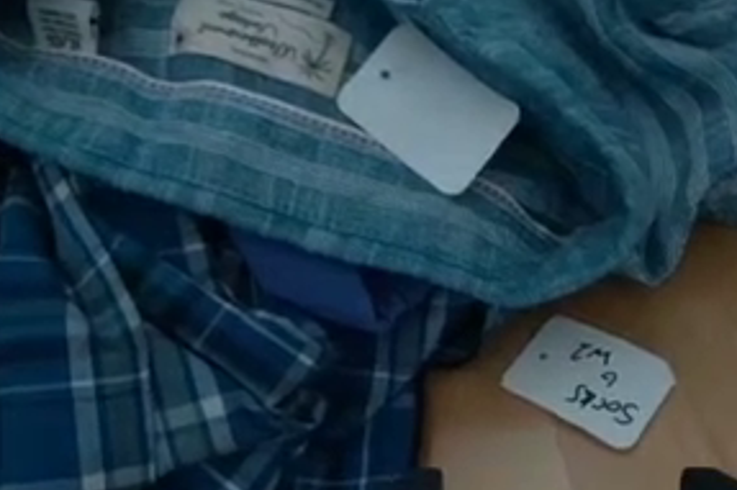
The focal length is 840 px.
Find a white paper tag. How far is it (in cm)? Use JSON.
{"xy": [591, 380], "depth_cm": 33.1}
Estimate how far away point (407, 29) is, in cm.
29.8
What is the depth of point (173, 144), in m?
0.27
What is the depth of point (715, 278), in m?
0.36
